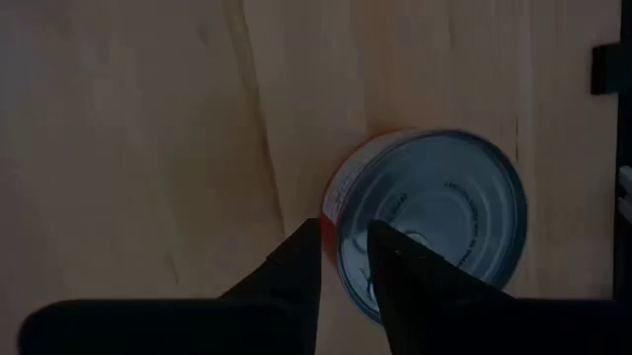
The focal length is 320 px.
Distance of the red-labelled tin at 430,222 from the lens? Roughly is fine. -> 130mm.
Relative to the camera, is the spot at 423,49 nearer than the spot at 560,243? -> Yes.
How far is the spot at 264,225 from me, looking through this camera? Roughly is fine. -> 147mm.
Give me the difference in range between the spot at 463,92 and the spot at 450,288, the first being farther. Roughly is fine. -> 98mm.
